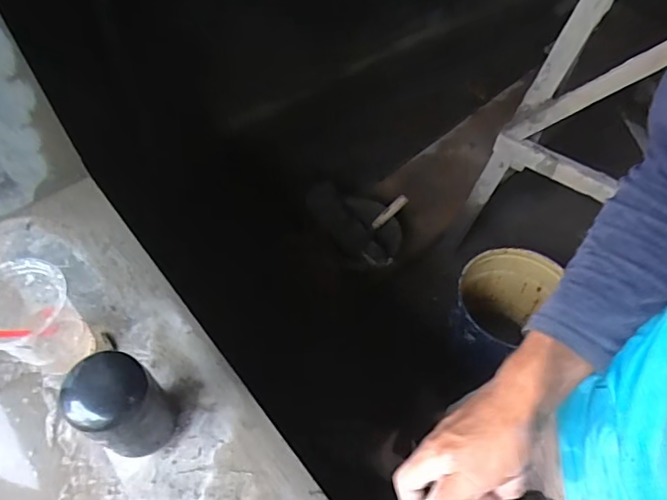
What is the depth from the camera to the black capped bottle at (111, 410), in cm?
43.9
